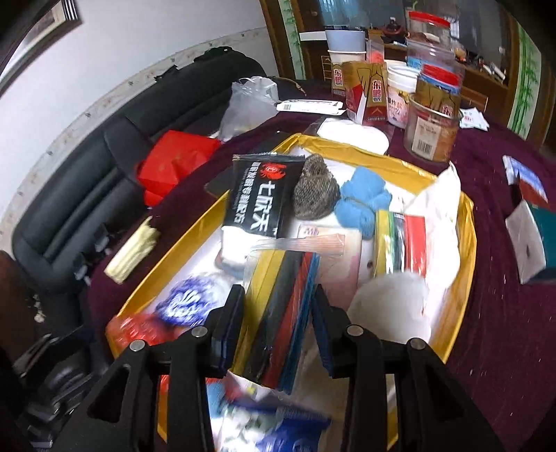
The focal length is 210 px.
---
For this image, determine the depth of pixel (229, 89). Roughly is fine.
994 mm.
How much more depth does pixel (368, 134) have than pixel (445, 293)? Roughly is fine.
157 mm.
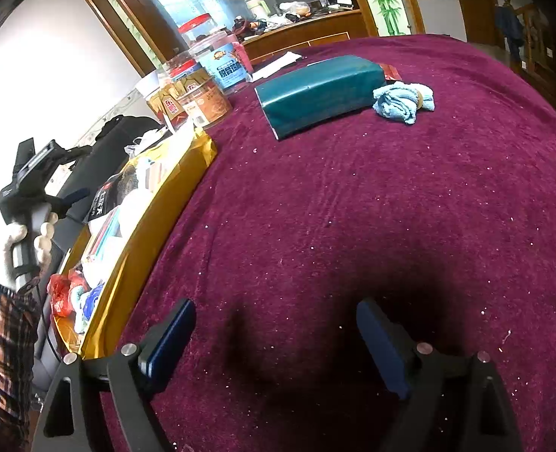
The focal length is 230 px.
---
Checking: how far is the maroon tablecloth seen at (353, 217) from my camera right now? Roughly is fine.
154 mm.
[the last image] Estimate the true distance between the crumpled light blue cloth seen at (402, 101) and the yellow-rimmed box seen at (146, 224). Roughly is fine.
284 mm.
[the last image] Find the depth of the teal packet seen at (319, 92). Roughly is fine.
214 mm.
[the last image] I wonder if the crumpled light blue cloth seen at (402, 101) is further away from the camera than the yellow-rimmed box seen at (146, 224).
No.
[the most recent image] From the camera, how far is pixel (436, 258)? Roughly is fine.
112 mm.
